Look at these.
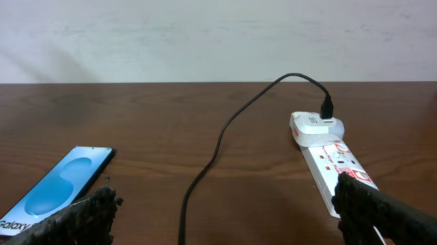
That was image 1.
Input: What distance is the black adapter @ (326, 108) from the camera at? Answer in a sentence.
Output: Its depth is about 32.1 cm.
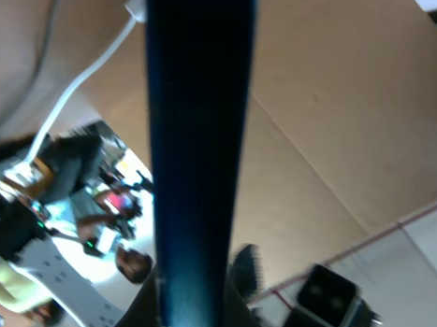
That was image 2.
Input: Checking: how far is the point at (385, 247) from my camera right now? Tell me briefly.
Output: About 326.5 cm from the camera.
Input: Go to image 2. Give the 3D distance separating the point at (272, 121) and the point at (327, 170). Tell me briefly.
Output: About 21.1 cm, straight-line.
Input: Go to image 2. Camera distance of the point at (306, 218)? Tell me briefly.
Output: Roughly 95.0 cm.
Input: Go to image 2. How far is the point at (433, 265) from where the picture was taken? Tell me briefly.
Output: About 300.6 cm.
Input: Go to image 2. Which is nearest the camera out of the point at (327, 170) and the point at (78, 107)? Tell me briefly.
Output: The point at (78, 107), I think.
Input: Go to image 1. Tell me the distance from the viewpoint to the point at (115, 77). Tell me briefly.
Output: Approximately 61.6 cm.
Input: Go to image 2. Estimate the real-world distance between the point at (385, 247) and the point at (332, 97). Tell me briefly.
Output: Estimated: 299.0 cm.
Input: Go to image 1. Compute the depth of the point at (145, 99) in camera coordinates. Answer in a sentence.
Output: I'd estimate 52.9 cm.
